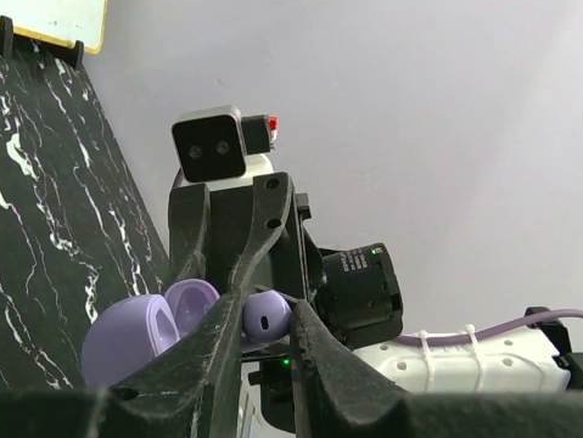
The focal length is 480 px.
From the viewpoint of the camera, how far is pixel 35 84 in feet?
1.544

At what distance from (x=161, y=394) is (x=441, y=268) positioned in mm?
685

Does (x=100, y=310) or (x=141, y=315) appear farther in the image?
(x=100, y=310)

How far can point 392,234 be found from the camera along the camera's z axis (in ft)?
2.296

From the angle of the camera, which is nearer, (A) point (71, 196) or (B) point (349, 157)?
(A) point (71, 196)

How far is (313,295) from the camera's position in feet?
1.082

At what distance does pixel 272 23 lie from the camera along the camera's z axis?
642mm

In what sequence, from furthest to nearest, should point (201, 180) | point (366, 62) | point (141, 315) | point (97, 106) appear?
point (366, 62)
point (97, 106)
point (201, 180)
point (141, 315)

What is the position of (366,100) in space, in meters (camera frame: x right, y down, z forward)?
(0.101, -0.160, 0.661)

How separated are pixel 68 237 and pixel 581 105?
65.0cm

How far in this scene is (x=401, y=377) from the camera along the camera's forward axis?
0.364 metres

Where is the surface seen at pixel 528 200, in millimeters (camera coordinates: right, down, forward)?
(333, -26, 684)

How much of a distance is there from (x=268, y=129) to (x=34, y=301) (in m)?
0.217

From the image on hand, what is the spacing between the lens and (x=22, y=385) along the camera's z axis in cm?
30.2

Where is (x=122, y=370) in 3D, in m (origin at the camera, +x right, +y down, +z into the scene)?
(-0.054, 0.048, 0.147)

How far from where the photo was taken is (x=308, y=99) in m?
0.662

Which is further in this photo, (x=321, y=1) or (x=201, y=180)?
(x=321, y=1)

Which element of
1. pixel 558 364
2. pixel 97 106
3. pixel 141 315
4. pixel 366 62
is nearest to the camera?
pixel 141 315

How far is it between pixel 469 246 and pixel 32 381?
58.9cm

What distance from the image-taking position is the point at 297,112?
66.6cm

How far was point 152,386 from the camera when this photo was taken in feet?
0.249

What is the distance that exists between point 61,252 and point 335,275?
0.796ft

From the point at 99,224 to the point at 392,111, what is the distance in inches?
16.03
